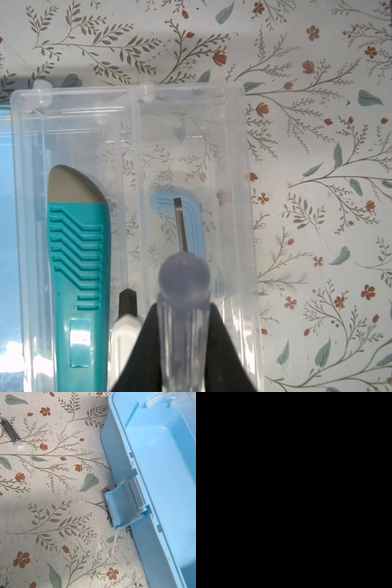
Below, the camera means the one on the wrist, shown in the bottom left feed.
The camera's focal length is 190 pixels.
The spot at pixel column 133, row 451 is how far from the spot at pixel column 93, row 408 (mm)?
147
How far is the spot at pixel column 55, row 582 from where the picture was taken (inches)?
8.2
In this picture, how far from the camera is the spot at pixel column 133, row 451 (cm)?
21.2
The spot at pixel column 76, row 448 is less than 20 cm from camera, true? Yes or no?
no
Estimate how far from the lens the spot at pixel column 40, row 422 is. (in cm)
28.1
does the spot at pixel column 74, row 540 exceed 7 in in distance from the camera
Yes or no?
yes
